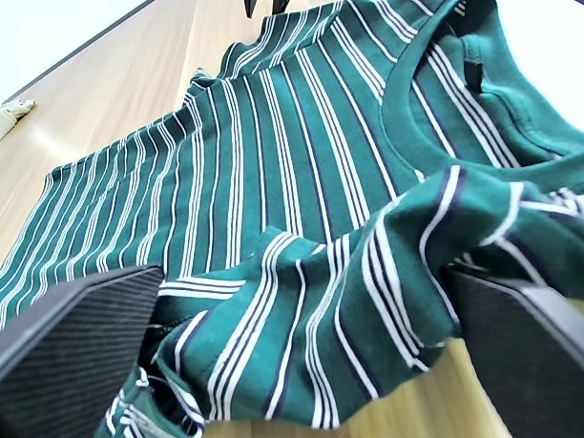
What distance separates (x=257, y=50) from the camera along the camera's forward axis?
29.2cm

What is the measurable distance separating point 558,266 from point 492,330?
2.4 cm

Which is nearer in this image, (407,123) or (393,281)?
(393,281)

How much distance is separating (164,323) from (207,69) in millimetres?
316

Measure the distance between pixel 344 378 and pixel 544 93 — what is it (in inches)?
6.43

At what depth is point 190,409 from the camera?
0.331 ft

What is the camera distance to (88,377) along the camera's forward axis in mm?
59

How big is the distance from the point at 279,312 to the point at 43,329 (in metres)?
0.08

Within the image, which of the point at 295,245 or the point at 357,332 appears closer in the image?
the point at 357,332

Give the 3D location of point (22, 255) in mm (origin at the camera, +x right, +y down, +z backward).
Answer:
(-248, 34, -267)

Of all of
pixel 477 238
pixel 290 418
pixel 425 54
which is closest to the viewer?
pixel 477 238

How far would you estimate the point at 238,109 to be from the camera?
0.25 metres

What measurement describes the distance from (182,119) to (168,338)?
218 mm

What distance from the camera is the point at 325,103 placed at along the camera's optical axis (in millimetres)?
206

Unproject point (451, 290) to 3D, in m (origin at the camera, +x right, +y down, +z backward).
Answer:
(0.043, 0.019, -0.076)

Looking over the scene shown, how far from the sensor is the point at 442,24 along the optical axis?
191 millimetres

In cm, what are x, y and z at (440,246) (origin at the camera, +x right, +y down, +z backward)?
(3.8, 0.7, -7.3)

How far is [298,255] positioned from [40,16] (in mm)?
910

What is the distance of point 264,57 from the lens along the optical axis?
0.28 m

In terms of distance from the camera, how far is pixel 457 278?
74mm

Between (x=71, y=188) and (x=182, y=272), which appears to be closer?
(x=182, y=272)

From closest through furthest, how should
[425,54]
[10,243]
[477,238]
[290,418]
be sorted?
[477,238]
[290,418]
[425,54]
[10,243]

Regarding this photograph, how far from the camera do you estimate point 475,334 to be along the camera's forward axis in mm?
69
